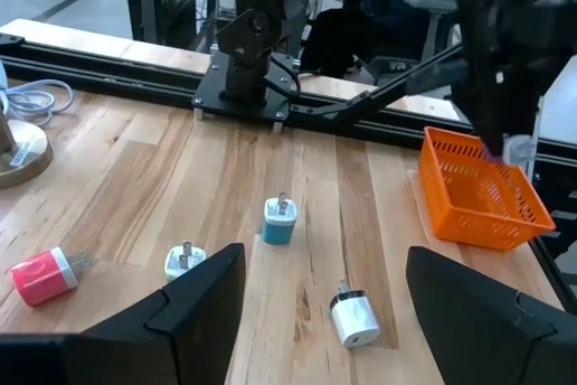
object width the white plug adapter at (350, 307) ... 3.2 centimeters.
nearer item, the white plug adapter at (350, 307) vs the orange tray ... The white plug adapter.
